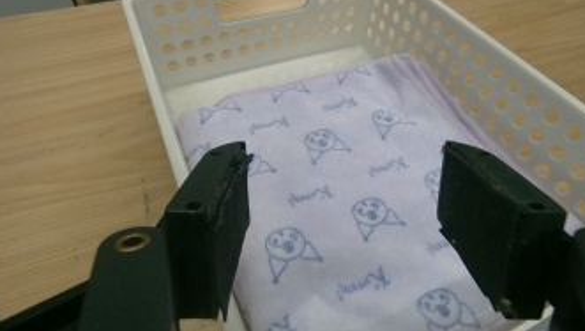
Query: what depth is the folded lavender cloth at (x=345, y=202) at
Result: Approximately 0.220 m
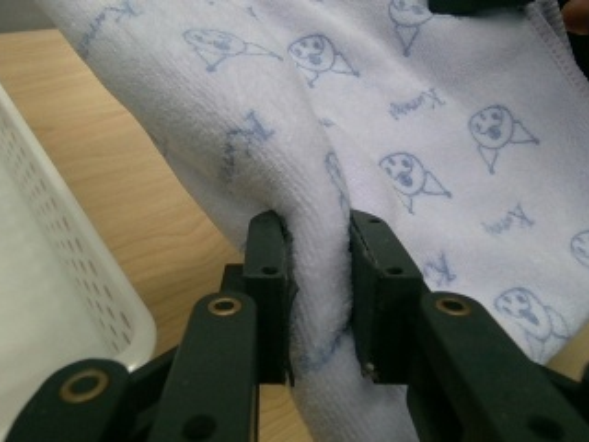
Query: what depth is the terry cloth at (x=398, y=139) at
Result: Approximately 0.162 m
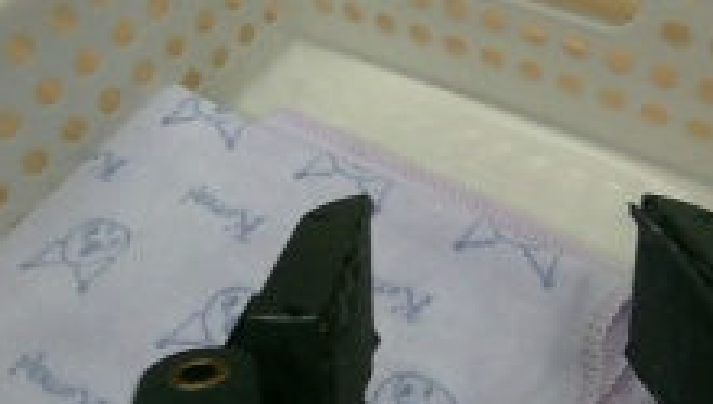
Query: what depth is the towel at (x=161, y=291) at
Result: Approximately 0.194 m
